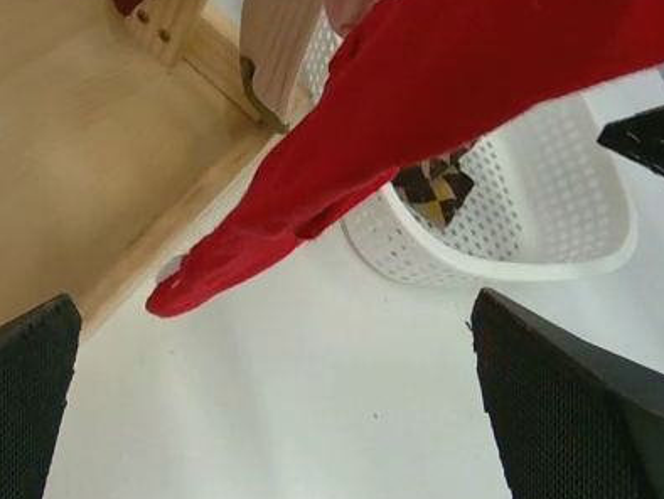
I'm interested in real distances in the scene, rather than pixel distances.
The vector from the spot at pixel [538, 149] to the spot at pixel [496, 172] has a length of 4.2 cm.
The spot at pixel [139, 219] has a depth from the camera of 41.4 cm.
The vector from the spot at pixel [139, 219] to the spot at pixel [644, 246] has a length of 49.0 cm.
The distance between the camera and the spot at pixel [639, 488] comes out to 8.6 cm.
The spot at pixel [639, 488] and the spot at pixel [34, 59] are 44.6 cm apart.
